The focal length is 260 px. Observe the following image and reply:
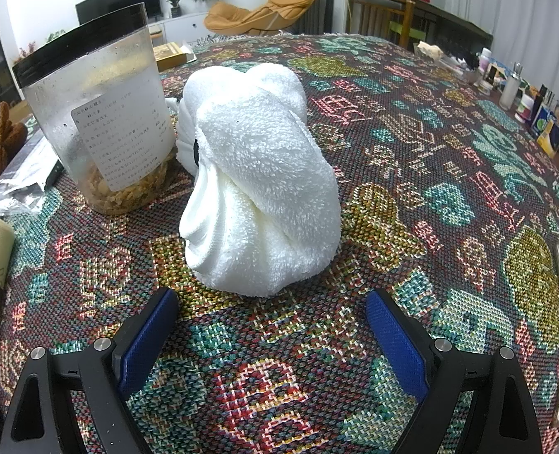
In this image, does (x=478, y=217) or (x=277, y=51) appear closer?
(x=478, y=217)

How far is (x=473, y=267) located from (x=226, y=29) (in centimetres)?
185.6

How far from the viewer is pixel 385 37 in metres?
1.535

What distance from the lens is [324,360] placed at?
0.321ft

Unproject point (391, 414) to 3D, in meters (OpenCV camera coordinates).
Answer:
(0.049, 0.081, 0.080)

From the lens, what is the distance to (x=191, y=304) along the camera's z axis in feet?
0.369

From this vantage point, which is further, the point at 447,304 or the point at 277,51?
the point at 277,51

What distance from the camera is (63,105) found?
0.078m

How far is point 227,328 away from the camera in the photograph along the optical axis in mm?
107

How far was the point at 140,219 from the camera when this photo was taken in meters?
0.142

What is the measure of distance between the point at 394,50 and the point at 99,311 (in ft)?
2.072

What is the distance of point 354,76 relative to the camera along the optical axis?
0.281 m

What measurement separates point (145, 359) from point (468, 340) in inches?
5.79

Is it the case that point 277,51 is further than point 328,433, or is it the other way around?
point 277,51

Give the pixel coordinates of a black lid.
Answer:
(82,41)

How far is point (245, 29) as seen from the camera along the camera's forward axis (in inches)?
51.94

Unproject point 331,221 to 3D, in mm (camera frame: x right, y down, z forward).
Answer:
(20, -2, 98)

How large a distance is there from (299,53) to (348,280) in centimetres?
37.5
